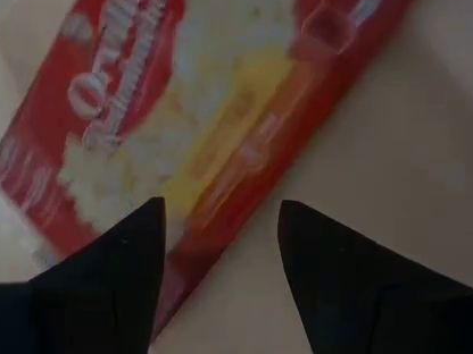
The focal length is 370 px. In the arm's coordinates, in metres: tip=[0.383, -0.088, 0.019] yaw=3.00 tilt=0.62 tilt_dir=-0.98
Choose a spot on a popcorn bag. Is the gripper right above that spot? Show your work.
Popcorn bag: at (218, 41)
Spot straight below the gripper: (242, 214)
Offset right in the image ≈ -0.004 m
Offset up in the image ≈ 0.056 m
Image right, in the arm's axes = (cos(yaw), sin(yaw)) = (cos(3.00), sin(3.00)) = (-0.990, 0.141)
Image up, in the arm's axes = (-sin(yaw), cos(yaw)) = (-0.141, -0.990)
Move = offset right × image right + offset up × image up = -0.004 × (-0.990, 0.141) + 0.056 × (-0.141, -0.990) = (-0.004, -0.056) m
Target = tip + move = (0.383, -0.088) + (-0.004, -0.056) = (0.379, -0.144) m
Length of the move = √((-0.004)² + (-0.056)²) = 0.056 m
Lined up (within 0.02 m)? 0.056 ≥ 0.02, so no
